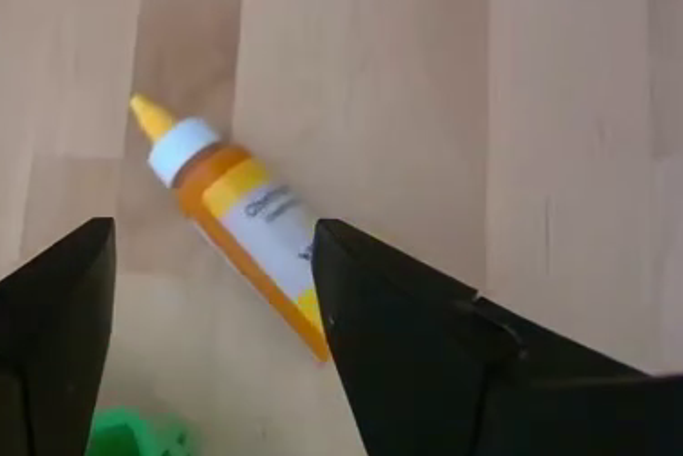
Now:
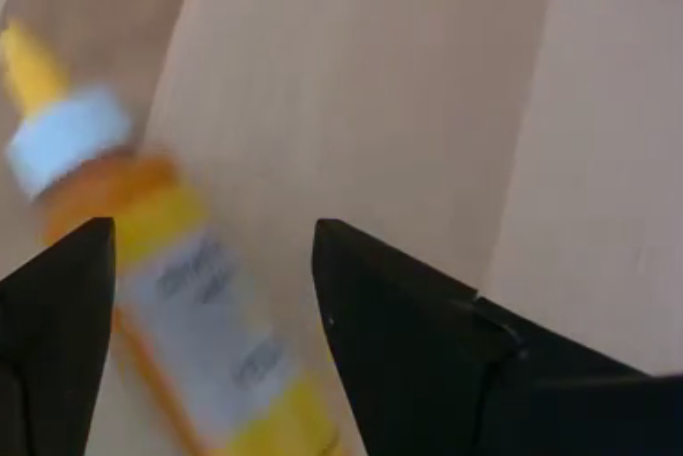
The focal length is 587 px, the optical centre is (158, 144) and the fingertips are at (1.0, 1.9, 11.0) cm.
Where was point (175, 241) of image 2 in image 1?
[251, 190]
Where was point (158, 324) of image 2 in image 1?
[246, 235]
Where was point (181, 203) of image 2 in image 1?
[254, 169]
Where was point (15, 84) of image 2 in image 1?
[144, 127]
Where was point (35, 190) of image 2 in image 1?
[169, 182]
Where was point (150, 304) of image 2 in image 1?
[243, 226]
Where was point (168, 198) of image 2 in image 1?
[246, 167]
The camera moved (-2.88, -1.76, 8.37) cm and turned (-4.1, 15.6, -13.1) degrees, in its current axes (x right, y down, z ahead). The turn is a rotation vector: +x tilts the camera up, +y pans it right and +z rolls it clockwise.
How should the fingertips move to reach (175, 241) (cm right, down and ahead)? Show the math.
In image 1: (251, 190)
Lens distortion: small
With the camera's turn undone = (251, 190) rotated by (4.1, -15.6, 13.1) degrees = (83, 149)
Disparity in x = 83 - 175 = -92 px
Pixels from centre = 83 - 158 = -75 px
Depth = (focal length * move right - pixels from centre * move ahead) / disparity = (587 * (-2.88) - (-75) * 8.37) / (-92) = (-1690.56 - (-627.75)) / (-92) = -1062.81 / (-92) = 11.6 cm
Right of the camera = (x - centre x) * depth / focal length = (175 - 158) * 11.6 / 587 = 0.3 cm
Down from the camera = (y - centre y) * depth / focal length = (241 - 144) * 11.6 / 587 = 1.9 cm
Offset = (right, down, depth) - fingertips = (0.3, 1.9, 11.6) - (1.0, 1.9, 11.0) = (-0.7, 0.0, 0.6) cm
Is that point where the fingertips would close? maybe
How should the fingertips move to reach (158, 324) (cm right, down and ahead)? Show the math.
In image 1: (246, 235)
Lens distortion: small
With the camera's turn undone = (246, 235) rotated by (4.1, -15.6, 13.1) degrees = (68, 192)
Disparity in y = 192 - 324 = -132 px
Pixels from centre = 192 - 144 = 48 px
Depth = (focal length * move down - pixels from centre * move ahead) / disparity = (587 * (-1.76) - 48 * 8.37) / (-132) = (-1033.12 - 401.76) / (-132) = -1434.88 / (-132) = 10.9 cm
Right of the camera = (x - centre x) * depth / focal length = (158 - 158) * 10.9 / 587 = 0.0 cm
Down from the camera = (y - centre y) * depth / focal length = (324 - 144) * 10.9 / 587 = 3.3 cm
Offset = (right, down, depth) - fingertips = (0.0, 3.3, 10.9) - (1.0, 1.9, 11.0) = (-1.0, 1.4, -0.1) cm
Is that point where the fingertips would close? maybe
